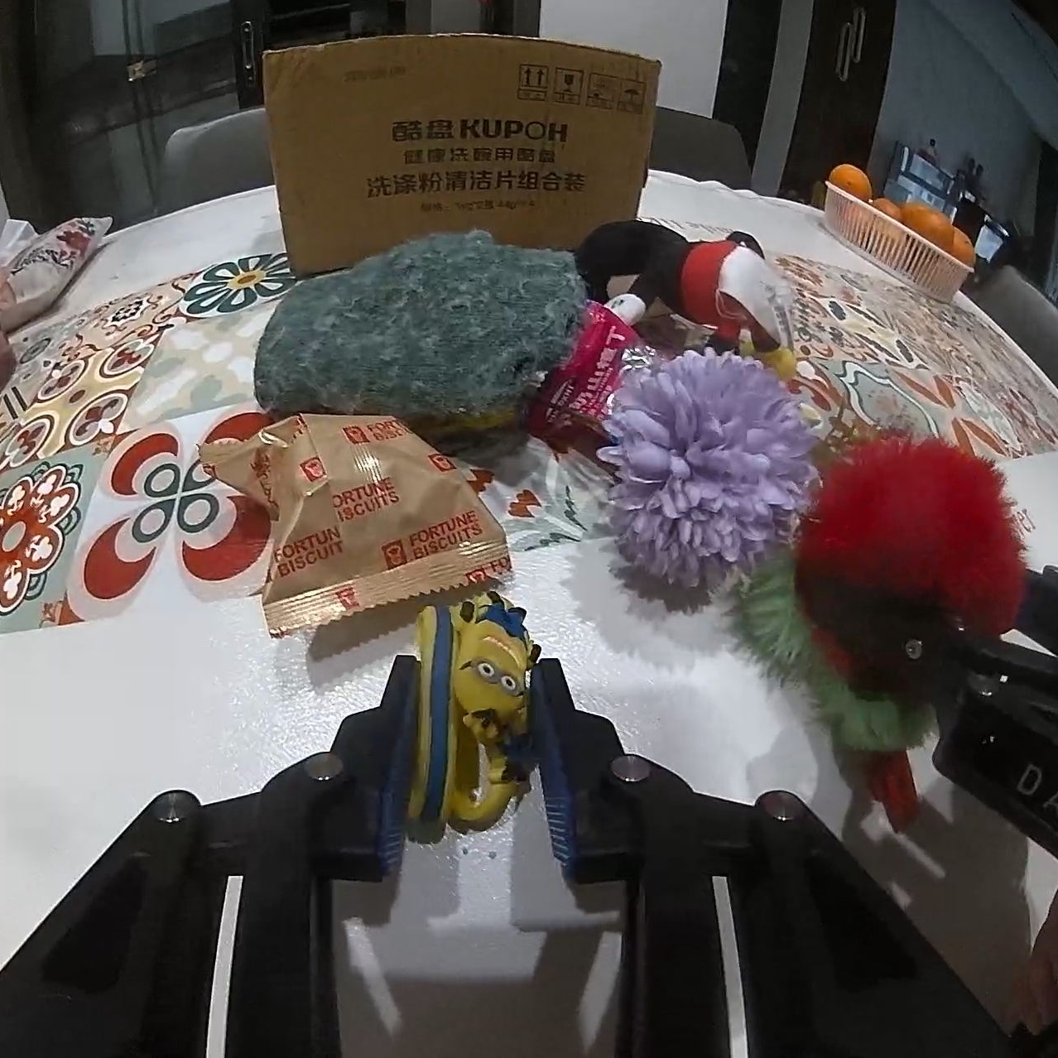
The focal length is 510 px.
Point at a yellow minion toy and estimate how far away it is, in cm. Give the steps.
Position in the image: (479, 652)
Edges: (418, 707), (527, 711)
Apparent size = sqrt((527 - 418)**2 + (711 - 707)**2) = 109 px
True size ~ 2.2 cm
Distance = focal length * true size / apparent size = 510 * 2.2 / 109 = 10.3 cm
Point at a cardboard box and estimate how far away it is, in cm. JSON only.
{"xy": [406, 137], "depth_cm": 21.4}
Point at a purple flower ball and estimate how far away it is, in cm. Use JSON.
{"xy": [709, 435], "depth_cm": 10.4}
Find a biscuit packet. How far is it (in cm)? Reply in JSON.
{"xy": [378, 517], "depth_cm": 12.5}
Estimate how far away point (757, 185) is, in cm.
204.0
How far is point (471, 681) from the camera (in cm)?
9.6
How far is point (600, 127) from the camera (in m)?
0.224
